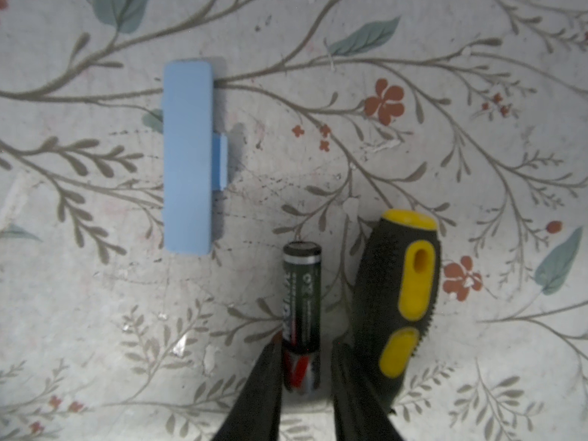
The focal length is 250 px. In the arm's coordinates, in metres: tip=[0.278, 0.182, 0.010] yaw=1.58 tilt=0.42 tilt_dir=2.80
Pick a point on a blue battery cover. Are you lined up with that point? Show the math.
Blue battery cover: pixel (188, 156)
Spot straight below the gripper: (311, 356)
Error right in the image ≈ -0.041 m
Error up in the image ≈ 0.068 m
Image right, in the arm's axes = (cos(yaw), sin(yaw)) = (cos(1.58), sin(1.58)) = (-0.009, 1.000)
Image up, in the arm's axes = (-sin(yaw), cos(yaw)) = (-1.000, -0.009)
Move = error right × image right + error up × image up = -0.041 × (-0.009, 1.000) + 0.068 × (-1.000, -0.009) = (-0.068, -0.042) m
Goal = tip + move = (0.278, 0.182) + (-0.068, -0.042) = (0.210, 0.140) m
Distance to move = √((-0.068)² + (-0.042)²) = 0.080 m
Lined up (within 0.02 m)? 0.080 ≥ 0.02, so no
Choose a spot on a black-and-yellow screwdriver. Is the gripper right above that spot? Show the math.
Black-and-yellow screwdriver: pixel (401, 304)
Spot straight below the gripper: (311, 356)
Error right in the image ≈ 0.025 m
Error up in the image ≈ 0.026 m
Image right, in the arm's axes = (cos(yaw), sin(yaw)) = (cos(1.58), sin(1.58)) = (-0.009, 1.000)
Image up, in the arm's axes = (-sin(yaw), cos(yaw)) = (-1.000, -0.009)
Move = error right × image right + error up × image up = 0.025 × (-0.009, 1.000) + 0.026 × (-1.000, -0.009) = (-0.026, 0.025) m
Goal = tip + move = (0.278, 0.182) + (-0.026, 0.025) = (0.252, 0.207) m
Distance to move = √((-0.026)² + 0.025²) = 0.036 m
Lined up (within 0.02 m)? 0.036 ≥ 0.02, so no
